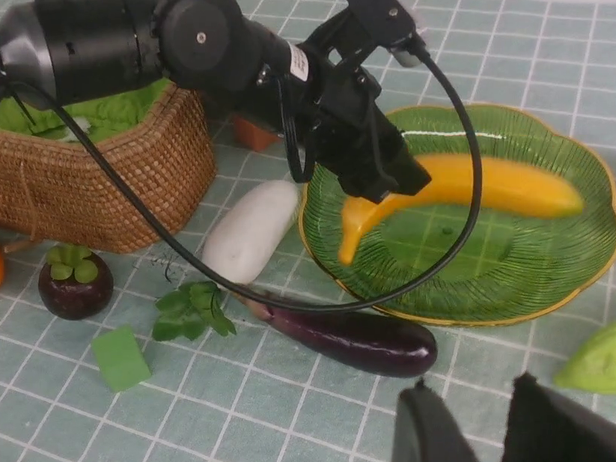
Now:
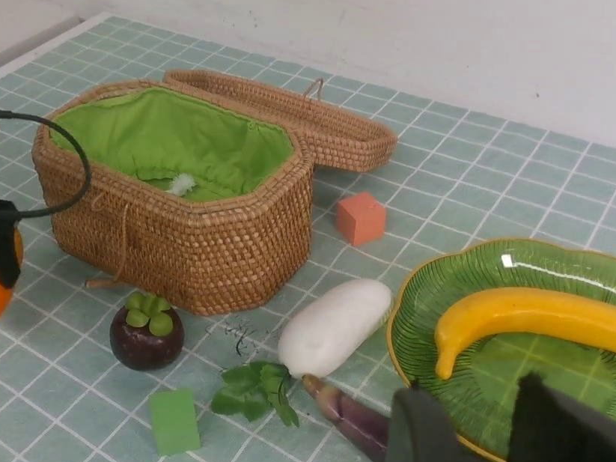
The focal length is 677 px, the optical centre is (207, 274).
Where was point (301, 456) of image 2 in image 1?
[244, 359]
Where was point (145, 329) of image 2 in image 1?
[72, 280]
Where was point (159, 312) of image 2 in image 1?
[81, 260]
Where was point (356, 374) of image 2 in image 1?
[281, 272]
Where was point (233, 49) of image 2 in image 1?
out of view
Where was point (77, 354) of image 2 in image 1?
[14, 319]
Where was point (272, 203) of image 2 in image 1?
[163, 129]
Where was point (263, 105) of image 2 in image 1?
hidden
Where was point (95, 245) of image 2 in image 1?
[5, 210]
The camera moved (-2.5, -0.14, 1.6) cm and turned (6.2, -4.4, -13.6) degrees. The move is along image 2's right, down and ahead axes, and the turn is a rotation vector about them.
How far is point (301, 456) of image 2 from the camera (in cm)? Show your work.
Match in image 1: (244, 359)
Lens distortion: small
Without the rotation = (244, 359) rotated by (-6.2, 4.4, 13.6) degrees = (267, 448)
Shift in x = 267 - 301 = -34 px
Pixels from centre = 267 - 207 = 60 px
Depth = (focal length · move right - pixels from centre · move ahead) / shift = (677 · (-2.5) - 60 · 1.6) / (-34) = (-1692.5 - 96) / (-34) = -1788.5 / (-34) = 52.6 cm
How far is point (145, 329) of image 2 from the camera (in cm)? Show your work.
Match in image 1: (72, 280)
Lens distortion: small
Without the rotation = (72, 280) rotated by (-6.2, 4.4, 13.6) degrees = (118, 327)
Shift in x = 118 - 145 = -27 px
Pixels from centre = 118 - 207 = -89 px
Depth = (focal length · move right - pixels from centre · move ahead) / shift = (677 · (-2.5) - (-89) · 1.6) / (-27) = (-1692.5 - (-142.4)) / (-27) = -1550.1 / (-27) = 57.4 cm
